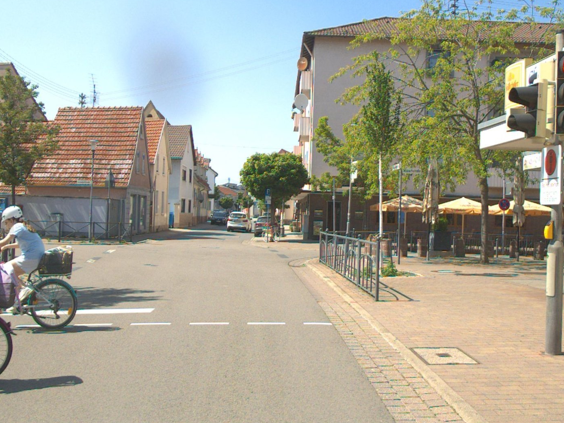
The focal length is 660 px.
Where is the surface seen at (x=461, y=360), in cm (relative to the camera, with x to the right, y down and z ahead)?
(179, 141, 652)

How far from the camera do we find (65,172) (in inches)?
1539

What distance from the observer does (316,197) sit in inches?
1607

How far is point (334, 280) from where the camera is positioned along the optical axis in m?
14.5

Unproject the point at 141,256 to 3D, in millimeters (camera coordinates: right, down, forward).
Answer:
(-4808, 1477, 22449)

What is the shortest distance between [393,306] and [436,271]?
653 cm

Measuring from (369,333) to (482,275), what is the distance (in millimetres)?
8129

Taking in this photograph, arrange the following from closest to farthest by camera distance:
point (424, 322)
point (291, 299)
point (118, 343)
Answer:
1. point (118, 343)
2. point (424, 322)
3. point (291, 299)

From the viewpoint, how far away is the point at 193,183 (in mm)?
66196

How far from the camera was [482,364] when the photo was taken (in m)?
6.37

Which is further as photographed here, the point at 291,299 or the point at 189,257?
the point at 189,257

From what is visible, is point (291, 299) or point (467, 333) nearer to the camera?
point (467, 333)

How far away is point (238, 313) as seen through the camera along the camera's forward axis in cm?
957

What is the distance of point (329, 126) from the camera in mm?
40878

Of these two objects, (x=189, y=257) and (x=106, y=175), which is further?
(x=106, y=175)

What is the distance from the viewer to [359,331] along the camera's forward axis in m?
8.25

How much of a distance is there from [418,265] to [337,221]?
75.5 ft

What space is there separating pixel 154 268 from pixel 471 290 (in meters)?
9.42

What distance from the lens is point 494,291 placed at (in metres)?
12.1

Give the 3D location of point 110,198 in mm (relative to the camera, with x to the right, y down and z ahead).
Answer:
(-9922, -700, 37866)

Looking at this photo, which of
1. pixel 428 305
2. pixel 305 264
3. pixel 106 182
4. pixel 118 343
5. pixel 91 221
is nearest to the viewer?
pixel 118 343

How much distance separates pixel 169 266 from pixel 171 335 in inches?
442

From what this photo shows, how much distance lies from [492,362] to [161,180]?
4331cm
